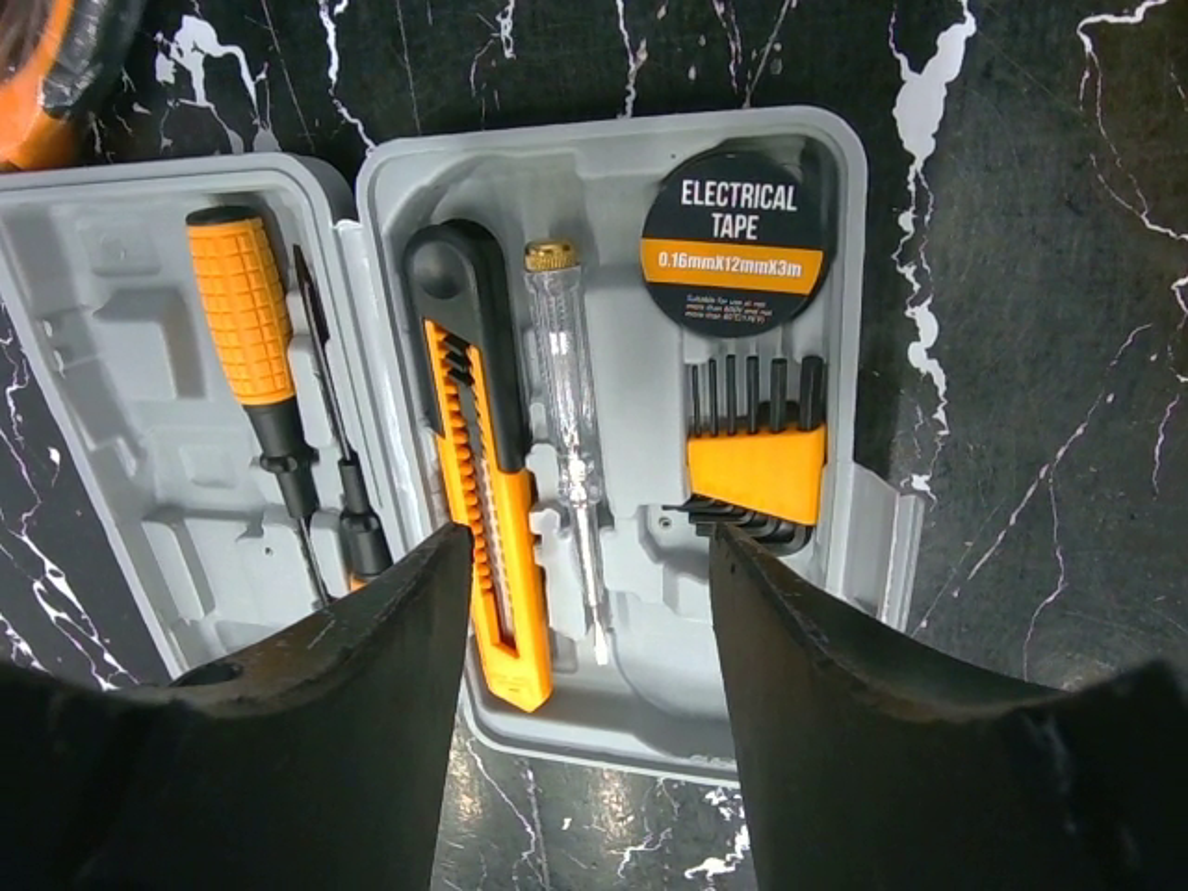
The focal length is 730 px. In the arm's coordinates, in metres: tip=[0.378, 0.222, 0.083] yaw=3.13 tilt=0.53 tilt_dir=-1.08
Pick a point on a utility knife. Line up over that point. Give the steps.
Utility knife: at (477, 503)
Going straight down, the gripper lands at: (649, 448)
Error right in the picture ≈ -0.053 m
Error up in the picture ≈ -0.025 m
Picture right, in the arm's axes = (cos(yaw), sin(yaw)) = (cos(3.13), sin(3.13)) = (-1.000, 0.012)
Picture up, in the arm's axes = (-sin(yaw), cos(yaw)) = (-0.012, -1.000)
Move = error right × picture right + error up × picture up = -0.053 × (-1.000, 0.012) + (-0.025) × (-0.012, -1.000) = (0.053, 0.024) m
Target = tip + move = (0.378, 0.222) + (0.053, 0.024) = (0.431, 0.246) m
Length of the move = √(0.053² + 0.024²) = 0.058 m
Lined up already (within 0.02 m)? 0.058 ≥ 0.02, so no
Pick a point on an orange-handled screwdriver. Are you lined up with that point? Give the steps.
Orange-handled screwdriver: at (244, 316)
Going straight down, the gripper lands at: (649, 448)
Error right in the picture ≈ -0.115 m
Error up in the picture ≈ 0.032 m
Picture right, in the arm's axes = (cos(yaw), sin(yaw)) = (cos(3.13), sin(3.13)) = (-1.000, 0.012)
Picture up, in the arm's axes = (-sin(yaw), cos(yaw)) = (-0.012, -1.000)
Move = error right × picture right + error up × picture up = -0.115 × (-1.000, 0.012) + 0.032 × (-0.012, -1.000) = (0.115, -0.033) m
Target = tip + move = (0.378, 0.222) + (0.115, -0.033) = (0.493, 0.189) m
Length of the move = √(0.115² + (-0.033)²) = 0.120 m
Lined up (within 0.02 m)? 0.120 ≥ 0.02, so no
